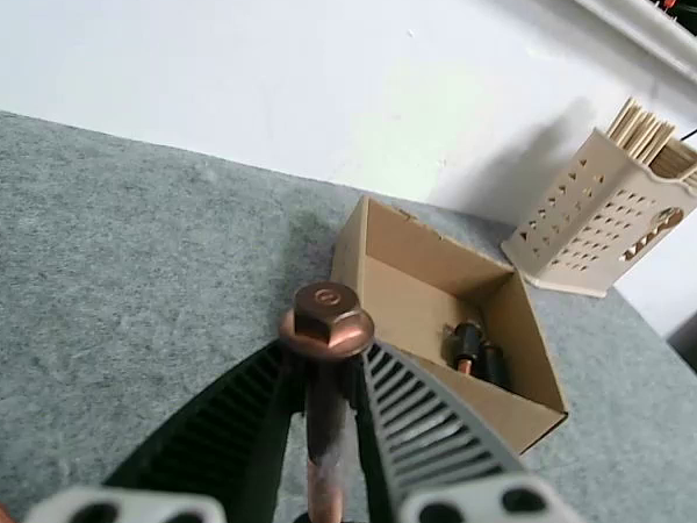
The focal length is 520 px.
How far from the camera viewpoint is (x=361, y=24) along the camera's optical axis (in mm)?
413

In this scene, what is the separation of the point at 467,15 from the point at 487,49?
1.63 inches

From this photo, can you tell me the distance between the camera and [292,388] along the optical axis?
0.380ft

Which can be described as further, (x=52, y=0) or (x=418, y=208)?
(x=418, y=208)

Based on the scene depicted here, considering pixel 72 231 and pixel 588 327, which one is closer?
pixel 72 231

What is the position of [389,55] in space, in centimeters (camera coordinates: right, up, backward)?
(3.5, 17.3, -44.0)

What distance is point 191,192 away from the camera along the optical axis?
389mm

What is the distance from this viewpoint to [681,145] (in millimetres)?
534

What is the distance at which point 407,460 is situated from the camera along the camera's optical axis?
8.6cm

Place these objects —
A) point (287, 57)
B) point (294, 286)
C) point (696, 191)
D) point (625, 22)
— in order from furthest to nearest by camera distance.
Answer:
point (696, 191)
point (625, 22)
point (287, 57)
point (294, 286)

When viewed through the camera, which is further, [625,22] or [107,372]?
[625,22]

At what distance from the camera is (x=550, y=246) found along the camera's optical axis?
1.770 ft

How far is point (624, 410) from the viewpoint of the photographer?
17.94 inches

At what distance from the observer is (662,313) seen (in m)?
1.019

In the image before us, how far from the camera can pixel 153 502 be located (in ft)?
0.240

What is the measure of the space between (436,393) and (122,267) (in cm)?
25.6

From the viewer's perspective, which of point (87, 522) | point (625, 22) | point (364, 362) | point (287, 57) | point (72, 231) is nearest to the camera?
point (87, 522)

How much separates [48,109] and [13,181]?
0.083 m

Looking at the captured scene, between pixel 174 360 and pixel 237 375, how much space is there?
184 mm

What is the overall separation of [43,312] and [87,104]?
0.607 feet

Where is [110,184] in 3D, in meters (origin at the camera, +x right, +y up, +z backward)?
(-0.161, 0.052, -0.355)

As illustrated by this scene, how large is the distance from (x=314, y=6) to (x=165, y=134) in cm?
15.2

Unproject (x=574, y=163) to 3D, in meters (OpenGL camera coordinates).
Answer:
(0.225, 0.098, -0.525)
